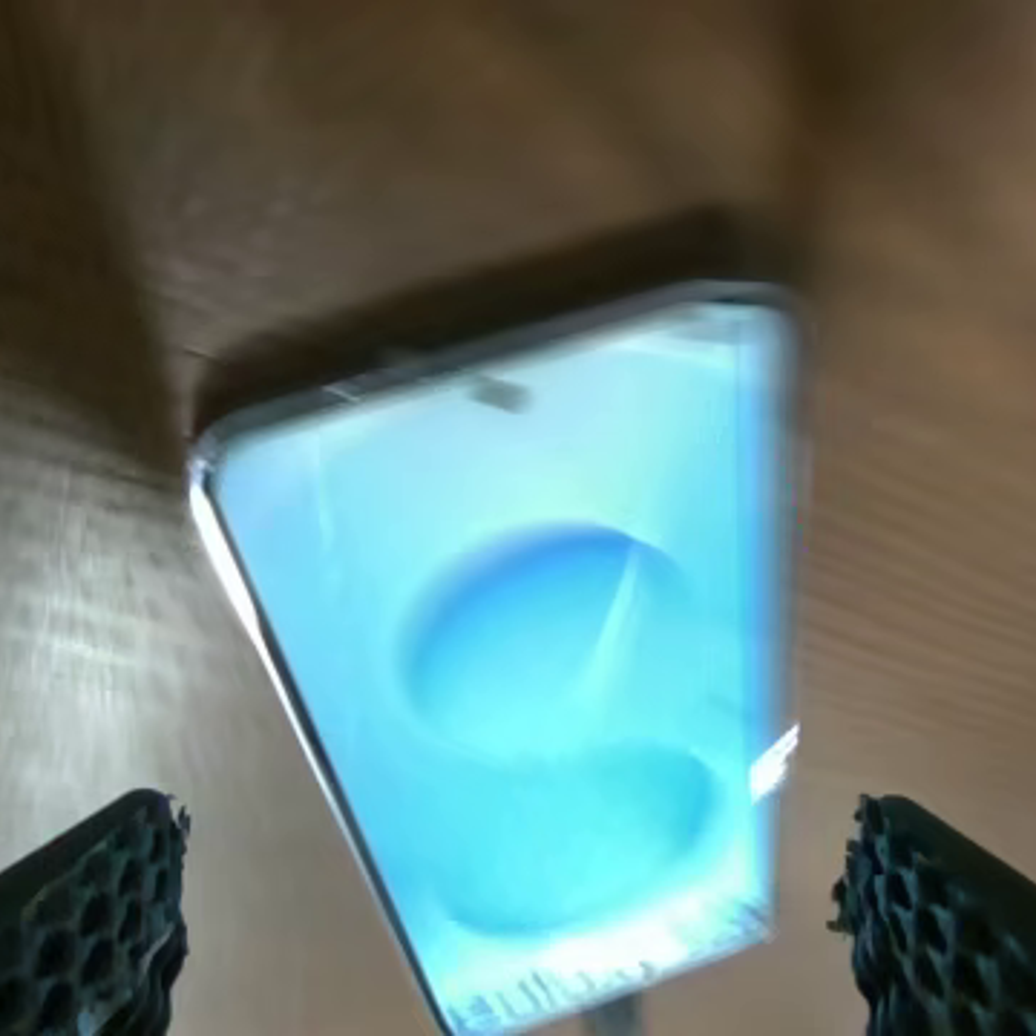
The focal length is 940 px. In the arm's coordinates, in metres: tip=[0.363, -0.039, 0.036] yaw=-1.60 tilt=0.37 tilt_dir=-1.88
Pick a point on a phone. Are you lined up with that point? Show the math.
Phone: at (493, 513)
Where the gripper would land: (403, 624)
Offset right in the image ≈ 0.013 m
Offset up in the image ≈ 0.015 m
Image right, in the arm's axes = (cos(yaw), sin(yaw)) = (cos(-1.60), sin(-1.60)) = (-0.029, -1.000)
Image up, in the arm's axes = (-sin(yaw), cos(yaw)) = (1.000, -0.029)
Move = offset right × image right + offset up × image up = 0.013 × (-0.029, -1.000) + 0.015 × (1.000, -0.029) = (0.015, -0.013) m
Goal = tip + move = (0.363, -0.039) + (0.015, -0.013) = (0.378, -0.052) m
Distance to move = √(0.015² + (-0.013)²) = 0.01985 m
Lined up (within 0.02 m)? 0.01985 < 0.02, so yes
